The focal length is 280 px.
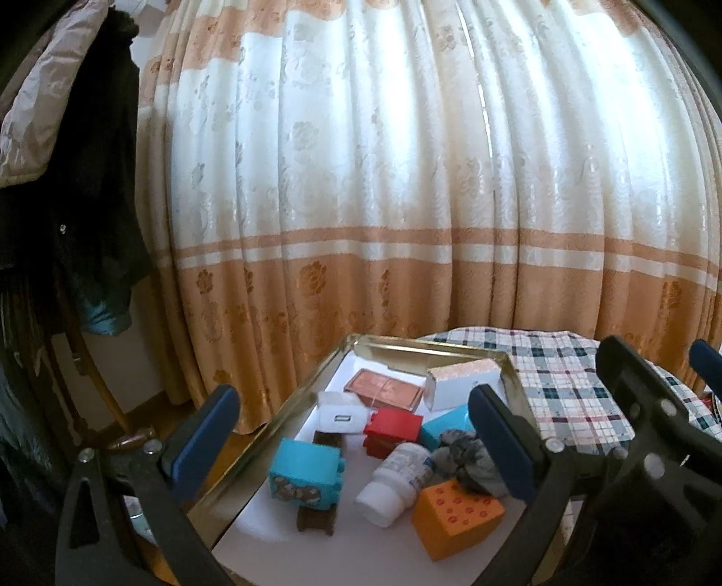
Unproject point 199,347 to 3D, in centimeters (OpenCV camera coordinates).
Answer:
(-52.8, 13.3, 84.3)

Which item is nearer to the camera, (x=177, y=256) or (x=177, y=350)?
(x=177, y=256)

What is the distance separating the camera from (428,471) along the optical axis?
0.496 ft

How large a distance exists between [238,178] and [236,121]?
6.69 inches

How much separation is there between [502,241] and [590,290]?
0.198 metres

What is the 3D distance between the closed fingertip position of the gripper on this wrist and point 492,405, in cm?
6.7

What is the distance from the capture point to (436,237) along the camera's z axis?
49.1 centimetres

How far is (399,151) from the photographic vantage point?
51.0 centimetres

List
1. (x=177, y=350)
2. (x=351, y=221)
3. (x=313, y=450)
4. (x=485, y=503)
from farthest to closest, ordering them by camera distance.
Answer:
1. (x=177, y=350)
2. (x=351, y=221)
3. (x=313, y=450)
4. (x=485, y=503)

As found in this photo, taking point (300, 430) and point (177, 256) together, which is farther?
point (177, 256)

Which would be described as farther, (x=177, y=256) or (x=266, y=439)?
(x=177, y=256)

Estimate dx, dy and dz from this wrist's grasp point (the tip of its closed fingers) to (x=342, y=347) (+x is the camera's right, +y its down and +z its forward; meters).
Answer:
(-0.012, 0.011, 0.192)

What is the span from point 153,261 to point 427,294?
0.933 m

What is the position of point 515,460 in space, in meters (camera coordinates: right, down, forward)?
(0.050, 0.047, 0.064)

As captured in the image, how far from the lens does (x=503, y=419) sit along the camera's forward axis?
7.8cm

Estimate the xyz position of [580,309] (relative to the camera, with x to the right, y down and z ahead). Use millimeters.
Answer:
(427, 1, 388)

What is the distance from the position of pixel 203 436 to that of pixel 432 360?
0.925 ft

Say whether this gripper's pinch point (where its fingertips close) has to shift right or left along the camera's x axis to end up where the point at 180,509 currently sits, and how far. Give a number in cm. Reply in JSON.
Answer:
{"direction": "left", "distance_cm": 4.1}

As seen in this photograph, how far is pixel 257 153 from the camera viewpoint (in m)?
0.591

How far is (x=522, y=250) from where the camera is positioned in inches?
16.92

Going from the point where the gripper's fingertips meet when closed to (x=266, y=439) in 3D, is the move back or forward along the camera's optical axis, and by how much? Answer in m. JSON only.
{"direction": "forward", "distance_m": 0.044}

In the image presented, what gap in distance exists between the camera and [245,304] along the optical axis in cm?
81.6

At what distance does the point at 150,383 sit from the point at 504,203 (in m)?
1.504

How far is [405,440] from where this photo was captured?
184 mm

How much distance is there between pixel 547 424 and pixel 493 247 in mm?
345

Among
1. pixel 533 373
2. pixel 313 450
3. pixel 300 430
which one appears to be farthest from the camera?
pixel 533 373

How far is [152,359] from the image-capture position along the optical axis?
103.5 cm
